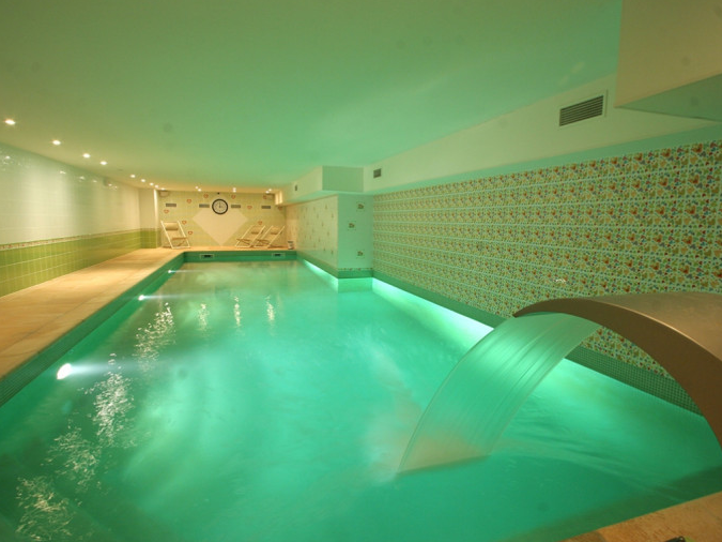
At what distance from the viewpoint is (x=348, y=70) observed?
2.93 meters

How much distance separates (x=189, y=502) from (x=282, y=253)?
11.6 metres

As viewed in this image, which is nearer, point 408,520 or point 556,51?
point 408,520

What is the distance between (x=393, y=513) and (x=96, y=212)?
9677 mm

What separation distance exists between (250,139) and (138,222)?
9.35m

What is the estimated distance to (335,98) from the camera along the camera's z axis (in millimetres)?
3578

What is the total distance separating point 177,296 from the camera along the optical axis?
6.86 metres

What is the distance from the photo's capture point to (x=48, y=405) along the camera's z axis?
2.91 m

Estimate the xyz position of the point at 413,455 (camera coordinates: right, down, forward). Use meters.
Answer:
(0.32, 1.14, 2.41)

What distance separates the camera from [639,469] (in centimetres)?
236

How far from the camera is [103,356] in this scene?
3.95 metres

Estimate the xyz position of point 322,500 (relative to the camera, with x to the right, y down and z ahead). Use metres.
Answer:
(-0.21, 1.21, 2.03)

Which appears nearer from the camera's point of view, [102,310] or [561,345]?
[561,345]

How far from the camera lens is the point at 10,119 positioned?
4043 mm

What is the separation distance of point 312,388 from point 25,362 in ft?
7.48

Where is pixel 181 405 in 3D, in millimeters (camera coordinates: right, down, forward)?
(-1407, 1048, 2976)

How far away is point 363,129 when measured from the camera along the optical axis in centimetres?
473

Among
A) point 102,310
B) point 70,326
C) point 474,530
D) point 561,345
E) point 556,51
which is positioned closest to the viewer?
point 474,530

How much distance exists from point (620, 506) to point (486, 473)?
66cm

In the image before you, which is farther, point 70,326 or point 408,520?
point 70,326

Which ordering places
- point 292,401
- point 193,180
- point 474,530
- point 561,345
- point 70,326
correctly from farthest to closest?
1. point 193,180
2. point 70,326
3. point 292,401
4. point 561,345
5. point 474,530

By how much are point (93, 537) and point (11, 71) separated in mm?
3211

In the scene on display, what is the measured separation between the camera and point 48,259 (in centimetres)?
643
